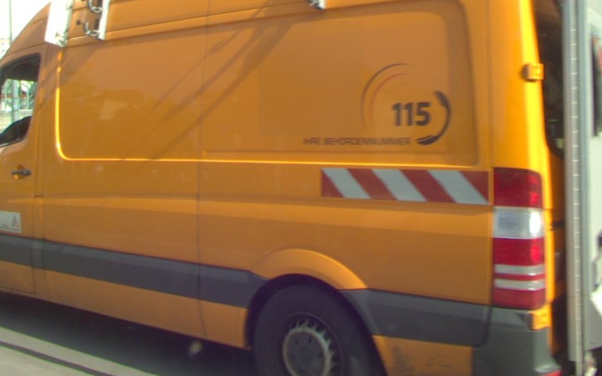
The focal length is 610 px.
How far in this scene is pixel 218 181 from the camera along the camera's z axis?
349cm

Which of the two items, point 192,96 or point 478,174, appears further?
point 192,96

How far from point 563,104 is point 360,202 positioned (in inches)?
39.4

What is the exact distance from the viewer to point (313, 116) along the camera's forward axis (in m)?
3.20

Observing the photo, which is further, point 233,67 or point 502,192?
point 233,67

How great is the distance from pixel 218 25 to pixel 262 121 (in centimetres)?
65

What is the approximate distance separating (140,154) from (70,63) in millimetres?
1007

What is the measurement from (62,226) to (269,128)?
6.14 feet

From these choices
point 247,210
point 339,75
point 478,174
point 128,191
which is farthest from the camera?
point 128,191

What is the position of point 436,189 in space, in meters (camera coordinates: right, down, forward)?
(0.59, 0.01, 2.69)

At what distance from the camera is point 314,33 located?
3169 millimetres

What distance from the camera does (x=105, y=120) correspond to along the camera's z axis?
405 cm

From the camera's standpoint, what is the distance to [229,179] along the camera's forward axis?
3452mm

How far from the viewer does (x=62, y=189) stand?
169 inches

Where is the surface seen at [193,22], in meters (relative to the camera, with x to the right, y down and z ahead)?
(-0.66, -0.97, 3.64)

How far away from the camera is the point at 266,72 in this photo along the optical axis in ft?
11.0

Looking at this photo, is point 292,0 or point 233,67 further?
point 233,67

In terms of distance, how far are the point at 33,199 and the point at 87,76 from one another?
1.00 m

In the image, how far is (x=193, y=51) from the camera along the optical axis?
3.65 meters

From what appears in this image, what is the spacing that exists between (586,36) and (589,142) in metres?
0.50

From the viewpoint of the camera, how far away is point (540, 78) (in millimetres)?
2583

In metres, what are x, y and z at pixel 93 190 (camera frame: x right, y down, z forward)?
(-1.39, 0.02, 4.07)

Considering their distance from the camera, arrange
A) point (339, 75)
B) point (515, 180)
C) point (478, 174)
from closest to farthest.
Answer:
point (515, 180) < point (478, 174) < point (339, 75)
